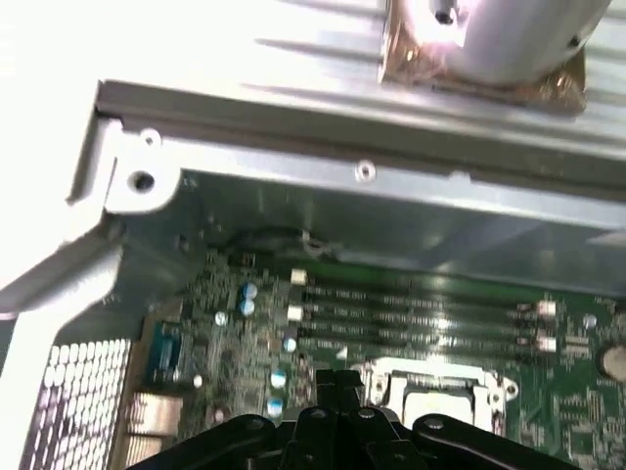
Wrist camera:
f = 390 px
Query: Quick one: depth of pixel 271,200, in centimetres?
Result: approximately 14.7 cm
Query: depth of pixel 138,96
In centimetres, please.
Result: approximately 9.0 cm
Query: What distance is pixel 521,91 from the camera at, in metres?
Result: approximately 0.291 m
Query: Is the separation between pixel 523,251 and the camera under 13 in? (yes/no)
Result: yes
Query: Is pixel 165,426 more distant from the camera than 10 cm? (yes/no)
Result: yes
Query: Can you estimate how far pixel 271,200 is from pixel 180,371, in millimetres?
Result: approximately 127 mm
